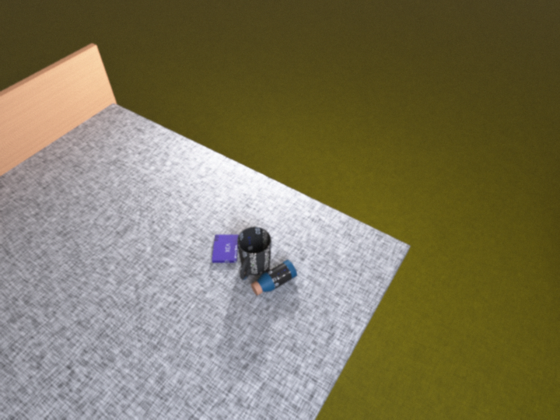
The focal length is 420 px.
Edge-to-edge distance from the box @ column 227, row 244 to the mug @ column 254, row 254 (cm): 1 cm
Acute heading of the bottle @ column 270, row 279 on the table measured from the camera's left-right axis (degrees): 34 deg
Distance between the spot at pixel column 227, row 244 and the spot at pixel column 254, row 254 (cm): 14 cm
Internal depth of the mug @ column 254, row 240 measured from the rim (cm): 9 cm
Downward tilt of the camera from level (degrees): 50 deg
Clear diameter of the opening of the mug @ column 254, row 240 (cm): 7 cm
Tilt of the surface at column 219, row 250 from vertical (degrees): 90 deg
